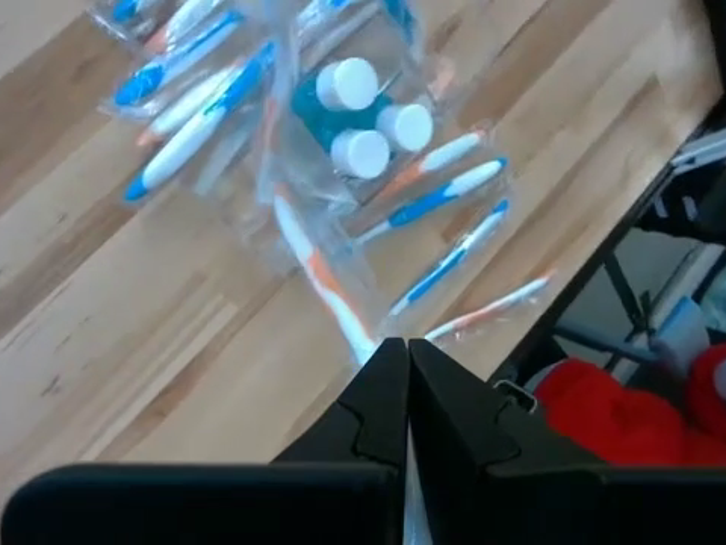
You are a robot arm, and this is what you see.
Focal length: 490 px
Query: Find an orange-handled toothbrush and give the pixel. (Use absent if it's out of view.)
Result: (330, 295)
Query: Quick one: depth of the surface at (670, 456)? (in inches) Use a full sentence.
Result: Along the camera's viewing axis, the surface at (670, 456) is 29.7 inches out.
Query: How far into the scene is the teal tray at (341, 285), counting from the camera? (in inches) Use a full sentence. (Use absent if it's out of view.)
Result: absent
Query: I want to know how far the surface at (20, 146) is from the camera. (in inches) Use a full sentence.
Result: The distance from the camera to the surface at (20, 146) is 9.5 inches.
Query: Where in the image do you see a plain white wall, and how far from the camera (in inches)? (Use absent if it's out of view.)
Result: absent
